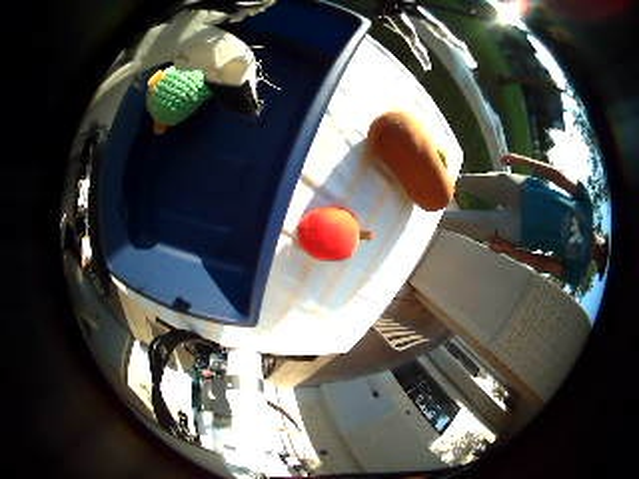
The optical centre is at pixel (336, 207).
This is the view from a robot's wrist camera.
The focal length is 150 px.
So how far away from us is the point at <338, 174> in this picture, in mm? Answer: Approximately 222 mm.
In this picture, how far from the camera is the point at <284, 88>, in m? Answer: Approximately 0.152 m.
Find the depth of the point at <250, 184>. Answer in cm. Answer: Approximately 17.7 cm.
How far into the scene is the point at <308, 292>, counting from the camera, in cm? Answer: Approximately 26.1 cm.
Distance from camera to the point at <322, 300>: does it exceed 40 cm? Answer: No.
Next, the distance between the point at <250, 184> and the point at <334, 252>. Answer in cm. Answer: Approximately 13.7 cm.
